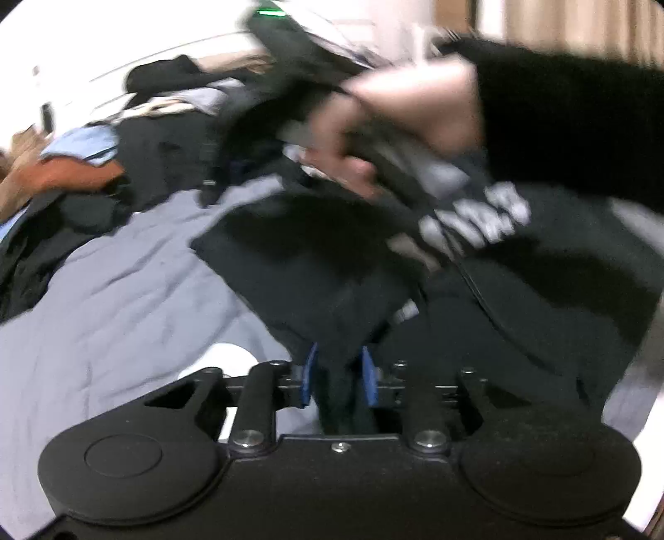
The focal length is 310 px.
The distance from the camera to the spot at pixel (509, 358) is 17.1 centimetres.
Judging by eye, the spot at pixel (514, 258) is 24.1 centimetres from the camera.
Of the spot at pixel (270, 408) and the spot at pixel (543, 379), the camera is farther from the spot at pixel (543, 379).
The spot at pixel (313, 186) and the spot at pixel (509, 358) sit about 27.6 centimetres from each other.
The spot at pixel (469, 514) sits 3.7 centimetres from the camera.
The distance from the camera to the spot at pixel (257, 22) comes out to 14.4 centimetres.
